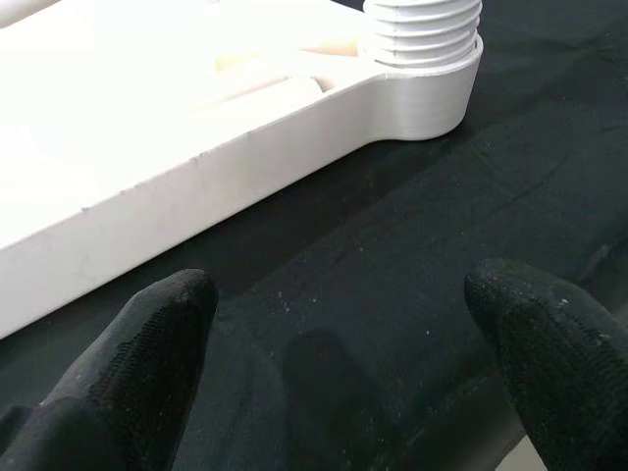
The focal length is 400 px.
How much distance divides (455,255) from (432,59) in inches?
3.48

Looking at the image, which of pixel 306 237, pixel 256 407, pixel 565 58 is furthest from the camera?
pixel 565 58

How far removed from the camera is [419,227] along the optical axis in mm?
176

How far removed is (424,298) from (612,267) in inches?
2.93

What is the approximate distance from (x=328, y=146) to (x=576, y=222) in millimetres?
115

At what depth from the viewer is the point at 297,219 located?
18.5 cm

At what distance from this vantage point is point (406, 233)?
0.174m

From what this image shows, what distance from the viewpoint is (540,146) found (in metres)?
0.202

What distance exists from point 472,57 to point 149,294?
0.178m

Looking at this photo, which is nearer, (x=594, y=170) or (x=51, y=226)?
(x=51, y=226)

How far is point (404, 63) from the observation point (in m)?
0.180

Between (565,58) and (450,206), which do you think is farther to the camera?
(565,58)

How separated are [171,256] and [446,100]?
0.495ft

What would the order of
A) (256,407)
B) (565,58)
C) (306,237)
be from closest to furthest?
1. (256,407)
2. (306,237)
3. (565,58)

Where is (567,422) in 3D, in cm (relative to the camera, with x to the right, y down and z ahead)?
(4.0, 3.1, 6.5)

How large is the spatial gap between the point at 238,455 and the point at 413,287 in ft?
0.283

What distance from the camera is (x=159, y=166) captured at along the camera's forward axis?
16.6 cm

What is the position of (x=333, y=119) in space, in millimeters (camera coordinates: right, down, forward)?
(6, -54, 185)

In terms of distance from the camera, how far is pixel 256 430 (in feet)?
0.418

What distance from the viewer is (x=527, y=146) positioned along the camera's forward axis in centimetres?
20.3

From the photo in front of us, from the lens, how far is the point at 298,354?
14.3 cm

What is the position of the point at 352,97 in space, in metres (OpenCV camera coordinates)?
(0.015, -0.063, 0.183)

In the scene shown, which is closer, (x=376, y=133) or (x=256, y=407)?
(x=256, y=407)
